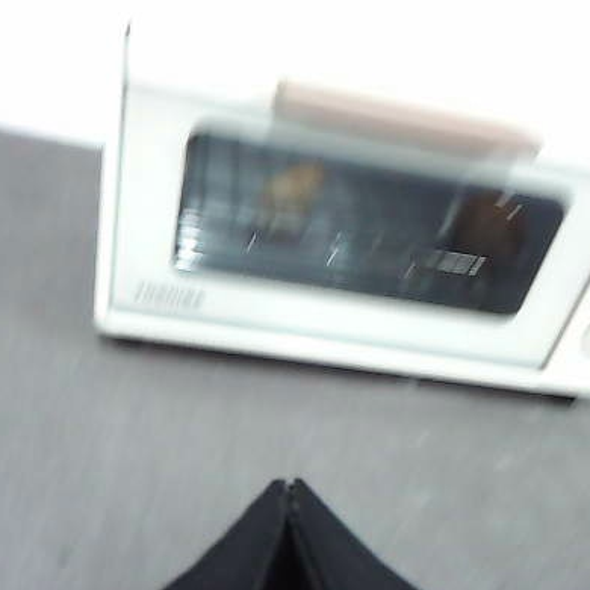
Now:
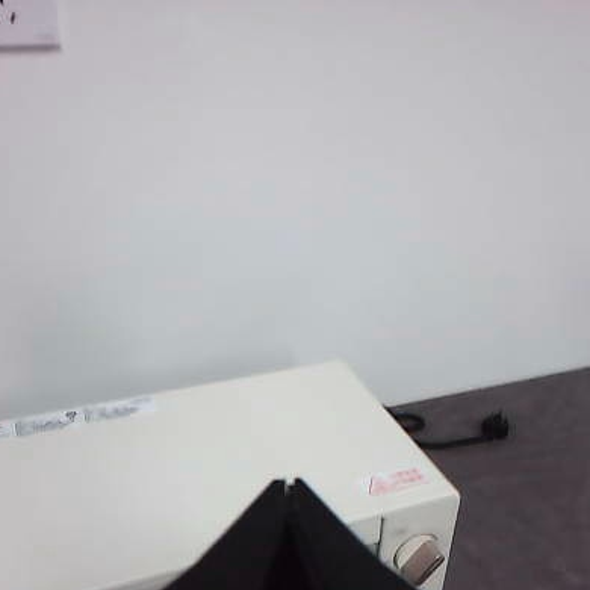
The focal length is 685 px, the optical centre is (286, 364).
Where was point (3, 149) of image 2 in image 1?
out of view
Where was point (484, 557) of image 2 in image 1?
out of view
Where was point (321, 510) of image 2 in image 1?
on the gripper
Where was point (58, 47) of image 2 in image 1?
out of view
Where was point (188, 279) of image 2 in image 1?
out of view
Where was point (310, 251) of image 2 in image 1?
out of view
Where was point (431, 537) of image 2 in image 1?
out of view
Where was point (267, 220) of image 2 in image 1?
out of view
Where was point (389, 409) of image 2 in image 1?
out of view
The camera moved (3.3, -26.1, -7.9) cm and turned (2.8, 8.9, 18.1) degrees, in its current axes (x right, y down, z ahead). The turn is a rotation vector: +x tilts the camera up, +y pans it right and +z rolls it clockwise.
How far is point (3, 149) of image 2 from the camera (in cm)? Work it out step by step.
In image 1: out of view, so can't triangulate
Depth: about 63.6 cm
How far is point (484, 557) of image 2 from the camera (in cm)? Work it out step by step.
In image 1: out of view, so can't triangulate
Depth: about 72.8 cm
